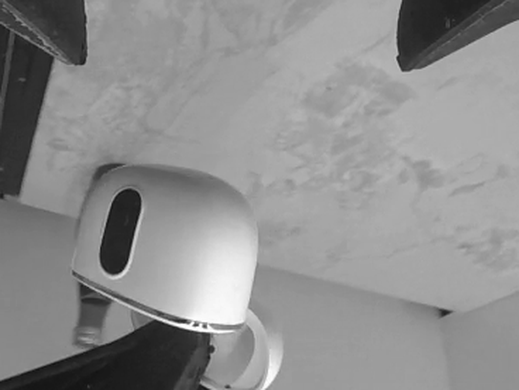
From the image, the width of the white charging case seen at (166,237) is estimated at 1.2 inches.
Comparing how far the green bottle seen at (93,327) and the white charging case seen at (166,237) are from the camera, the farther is the green bottle.
